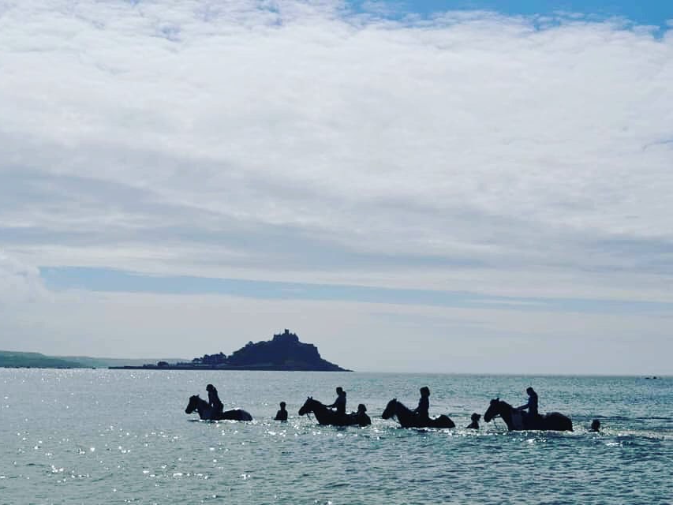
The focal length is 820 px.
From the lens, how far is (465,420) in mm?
63706

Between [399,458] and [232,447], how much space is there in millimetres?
9958

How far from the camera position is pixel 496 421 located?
59.8 m

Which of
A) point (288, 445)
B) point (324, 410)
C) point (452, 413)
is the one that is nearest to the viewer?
point (288, 445)

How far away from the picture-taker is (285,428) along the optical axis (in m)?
55.8

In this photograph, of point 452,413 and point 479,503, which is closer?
point 479,503

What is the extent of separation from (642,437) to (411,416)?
14229mm

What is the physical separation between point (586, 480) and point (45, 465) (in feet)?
75.7

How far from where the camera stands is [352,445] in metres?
44.5

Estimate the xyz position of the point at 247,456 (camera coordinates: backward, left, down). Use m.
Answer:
(-39.91, 4.34, 9.93)

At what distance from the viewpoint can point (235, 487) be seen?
31.0 metres

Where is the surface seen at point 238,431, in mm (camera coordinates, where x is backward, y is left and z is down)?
(-53463, 6374, 11657)

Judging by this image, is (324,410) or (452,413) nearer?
(324,410)

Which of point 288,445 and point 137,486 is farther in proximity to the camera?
point 288,445

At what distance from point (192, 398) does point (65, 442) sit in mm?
17149

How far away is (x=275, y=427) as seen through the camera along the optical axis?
186 ft

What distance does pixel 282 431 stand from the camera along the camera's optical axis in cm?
5342

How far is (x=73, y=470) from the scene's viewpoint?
3478 cm

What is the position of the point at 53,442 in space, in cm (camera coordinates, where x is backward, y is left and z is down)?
(-4694, 1622, 1088)

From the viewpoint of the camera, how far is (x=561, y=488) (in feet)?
101

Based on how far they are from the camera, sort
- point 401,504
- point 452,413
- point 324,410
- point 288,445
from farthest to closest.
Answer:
1. point 452,413
2. point 324,410
3. point 288,445
4. point 401,504

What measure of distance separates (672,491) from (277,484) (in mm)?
14853

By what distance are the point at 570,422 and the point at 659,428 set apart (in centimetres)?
1006
